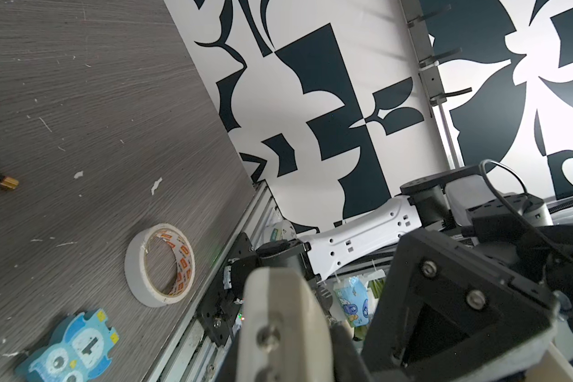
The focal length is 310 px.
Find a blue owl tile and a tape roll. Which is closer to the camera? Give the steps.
Blue owl tile: pixel (62, 366), depth ~ 25.1 cm
Tape roll: pixel (166, 233), depth ~ 40.5 cm
Comparison: 25.1 < 40.5
Closer: blue owl tile
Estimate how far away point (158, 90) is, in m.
0.511
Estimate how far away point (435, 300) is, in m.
0.142
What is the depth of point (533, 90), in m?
0.617
